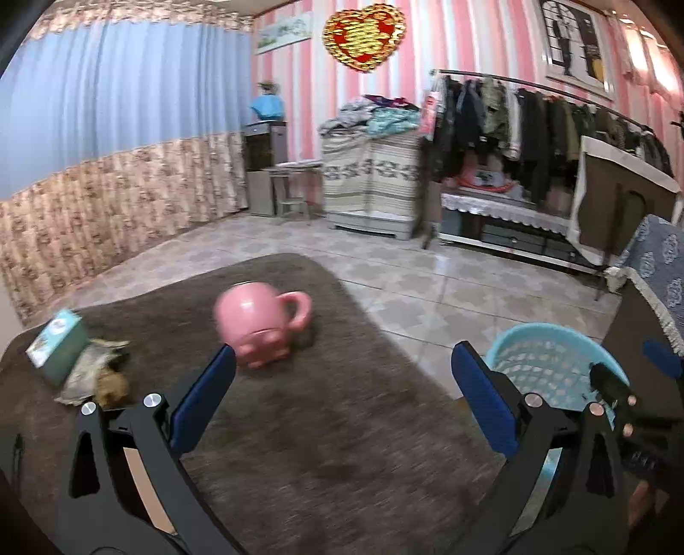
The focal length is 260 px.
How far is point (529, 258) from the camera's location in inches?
63.90

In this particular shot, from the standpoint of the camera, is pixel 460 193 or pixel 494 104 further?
pixel 460 193

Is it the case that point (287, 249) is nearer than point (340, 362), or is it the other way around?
point (340, 362)

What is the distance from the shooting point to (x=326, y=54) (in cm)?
195.7

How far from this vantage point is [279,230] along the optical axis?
226.6cm

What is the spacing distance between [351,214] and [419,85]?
1316mm

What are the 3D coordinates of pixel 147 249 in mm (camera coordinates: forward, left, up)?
(1990, 1830, 204)

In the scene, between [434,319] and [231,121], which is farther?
[231,121]

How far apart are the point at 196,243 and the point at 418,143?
6.494ft

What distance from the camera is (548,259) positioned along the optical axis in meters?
1.523

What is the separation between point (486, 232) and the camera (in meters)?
1.729

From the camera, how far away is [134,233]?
1.835 metres

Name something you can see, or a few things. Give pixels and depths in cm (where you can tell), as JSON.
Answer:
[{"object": "crumpled wrapper", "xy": [94, 369]}, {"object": "pink mug", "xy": [261, 325], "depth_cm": 24.4}, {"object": "small teal box", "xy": [58, 346]}, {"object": "basket", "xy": [552, 363], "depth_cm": 30.1}]

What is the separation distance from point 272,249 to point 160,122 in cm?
166.7

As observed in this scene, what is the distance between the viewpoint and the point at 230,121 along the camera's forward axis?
7.672ft

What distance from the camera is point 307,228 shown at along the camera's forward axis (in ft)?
7.565

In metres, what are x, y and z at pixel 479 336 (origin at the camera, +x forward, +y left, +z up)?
(1.006, -0.589, -0.278)

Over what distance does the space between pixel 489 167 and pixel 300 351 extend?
85.46 inches
